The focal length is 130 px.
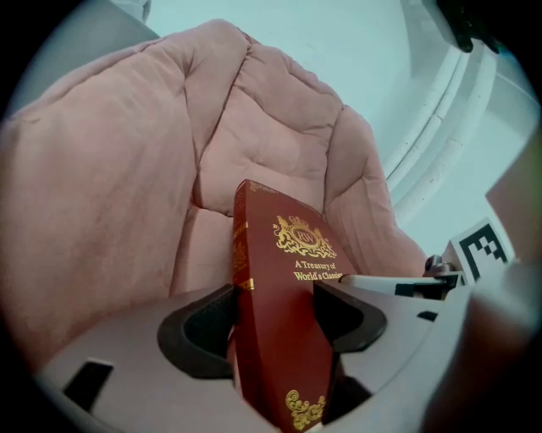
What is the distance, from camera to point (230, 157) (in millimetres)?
236

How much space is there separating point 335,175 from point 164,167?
0.406m

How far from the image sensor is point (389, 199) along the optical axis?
11.50 inches

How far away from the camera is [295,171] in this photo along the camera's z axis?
0.338 meters

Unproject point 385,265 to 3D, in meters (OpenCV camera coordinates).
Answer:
(0.234, 0.100, 0.205)

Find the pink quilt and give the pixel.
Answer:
[127, 168]

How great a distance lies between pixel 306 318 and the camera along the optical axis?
7.7 centimetres

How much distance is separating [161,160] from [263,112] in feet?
0.969

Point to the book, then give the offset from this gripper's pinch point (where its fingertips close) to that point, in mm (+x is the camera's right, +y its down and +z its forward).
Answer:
[284,321], offset (-1, 13, -42)

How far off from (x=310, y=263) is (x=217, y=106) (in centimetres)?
30.1

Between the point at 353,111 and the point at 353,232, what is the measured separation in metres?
0.473

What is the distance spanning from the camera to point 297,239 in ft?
0.401

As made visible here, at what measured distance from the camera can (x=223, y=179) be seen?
228mm

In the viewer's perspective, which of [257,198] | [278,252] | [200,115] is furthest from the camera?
[200,115]

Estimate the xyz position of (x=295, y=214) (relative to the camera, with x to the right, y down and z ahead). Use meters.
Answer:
(0.026, -0.004, 0.144)

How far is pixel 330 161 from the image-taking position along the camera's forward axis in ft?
1.210

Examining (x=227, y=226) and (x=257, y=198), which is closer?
(x=257, y=198)

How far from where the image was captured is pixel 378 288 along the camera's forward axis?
0.273ft

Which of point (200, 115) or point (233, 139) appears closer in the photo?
point (200, 115)
